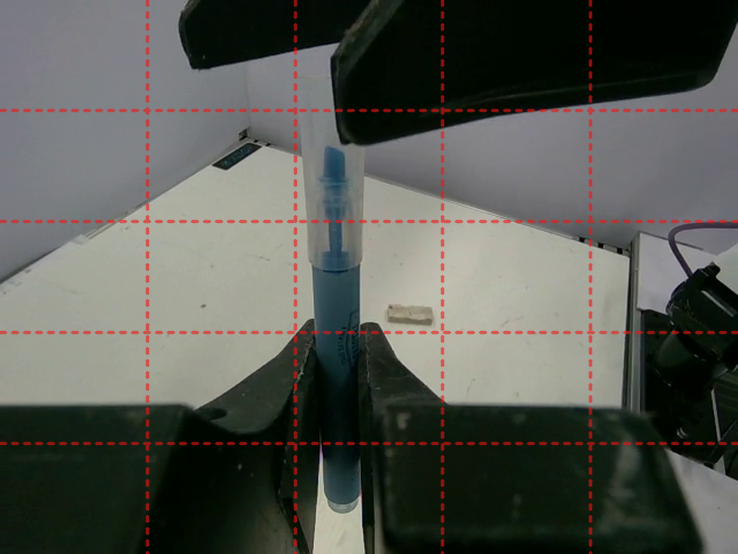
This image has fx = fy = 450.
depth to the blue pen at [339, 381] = 11 centimetres
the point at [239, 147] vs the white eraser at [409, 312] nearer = the white eraser at [409, 312]
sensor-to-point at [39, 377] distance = 46 centimetres
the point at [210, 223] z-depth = 67 centimetres
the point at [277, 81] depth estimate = 84 centimetres
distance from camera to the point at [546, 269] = 65 centimetres
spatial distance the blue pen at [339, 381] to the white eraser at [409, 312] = 45 centimetres
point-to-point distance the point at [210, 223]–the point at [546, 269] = 49 centimetres
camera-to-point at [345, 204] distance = 9 centimetres
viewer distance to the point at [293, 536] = 8 centimetres
